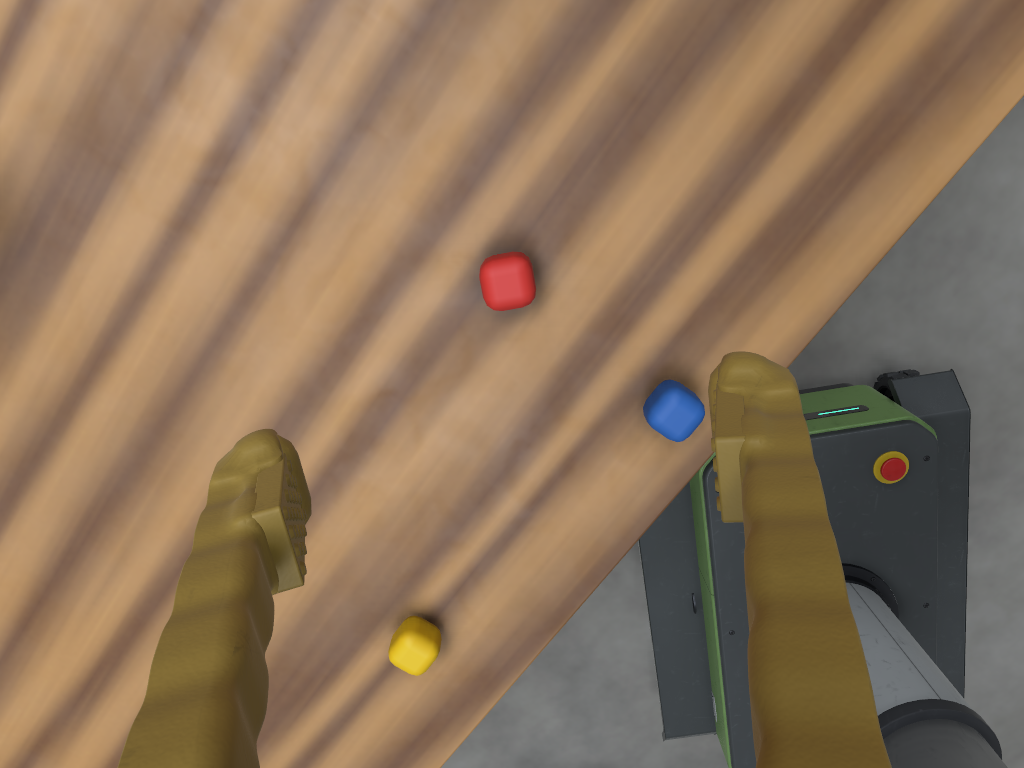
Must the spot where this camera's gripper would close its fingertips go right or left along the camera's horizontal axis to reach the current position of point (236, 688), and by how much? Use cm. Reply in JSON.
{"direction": "left", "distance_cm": 3.5}

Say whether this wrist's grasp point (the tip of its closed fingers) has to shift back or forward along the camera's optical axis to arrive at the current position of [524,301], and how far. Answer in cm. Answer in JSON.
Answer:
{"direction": "forward", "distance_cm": 16.7}

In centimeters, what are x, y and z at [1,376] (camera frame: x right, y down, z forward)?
(-27.0, -0.4, 37.8)

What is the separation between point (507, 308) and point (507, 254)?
1.02 inches

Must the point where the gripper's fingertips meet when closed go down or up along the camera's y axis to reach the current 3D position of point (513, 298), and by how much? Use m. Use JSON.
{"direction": "up", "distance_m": 0.053}

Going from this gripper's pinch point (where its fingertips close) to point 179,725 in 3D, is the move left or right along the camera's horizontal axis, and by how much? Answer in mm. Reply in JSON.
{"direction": "left", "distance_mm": 38}

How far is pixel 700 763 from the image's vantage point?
1441 millimetres

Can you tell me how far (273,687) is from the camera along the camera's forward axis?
1.451ft

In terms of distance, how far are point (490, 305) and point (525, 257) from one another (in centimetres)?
2.8

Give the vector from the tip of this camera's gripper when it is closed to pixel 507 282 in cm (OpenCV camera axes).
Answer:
(0.0, -6.1, 16.3)

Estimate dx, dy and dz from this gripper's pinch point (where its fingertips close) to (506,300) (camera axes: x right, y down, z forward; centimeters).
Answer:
(-0.1, -5.2, 16.6)

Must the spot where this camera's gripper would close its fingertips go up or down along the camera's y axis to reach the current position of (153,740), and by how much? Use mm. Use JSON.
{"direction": "down", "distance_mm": 29}

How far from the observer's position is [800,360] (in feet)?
3.844

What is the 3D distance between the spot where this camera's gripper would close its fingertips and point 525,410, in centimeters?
21.1

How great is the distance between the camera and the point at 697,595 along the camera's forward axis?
1.138 meters

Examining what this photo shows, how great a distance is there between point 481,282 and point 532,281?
24 millimetres

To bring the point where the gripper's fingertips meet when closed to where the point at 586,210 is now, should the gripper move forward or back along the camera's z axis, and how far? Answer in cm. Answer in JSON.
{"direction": "forward", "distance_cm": 17.7}

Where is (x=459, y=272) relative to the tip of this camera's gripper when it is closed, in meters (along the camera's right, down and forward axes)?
(-0.025, -0.069, 0.187)

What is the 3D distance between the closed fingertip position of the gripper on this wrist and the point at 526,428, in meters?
0.215

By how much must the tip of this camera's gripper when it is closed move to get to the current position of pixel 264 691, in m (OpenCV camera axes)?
(-0.035, 0.032, -0.068)
